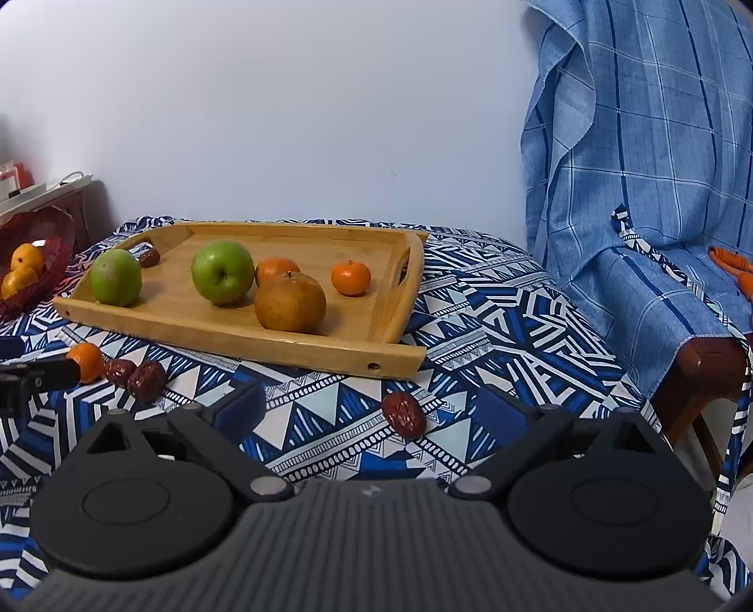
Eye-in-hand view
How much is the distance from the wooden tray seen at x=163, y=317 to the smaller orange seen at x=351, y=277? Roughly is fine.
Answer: 0.16m
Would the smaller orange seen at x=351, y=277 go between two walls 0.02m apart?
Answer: No
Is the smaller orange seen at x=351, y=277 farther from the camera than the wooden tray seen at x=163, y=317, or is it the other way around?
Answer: The smaller orange
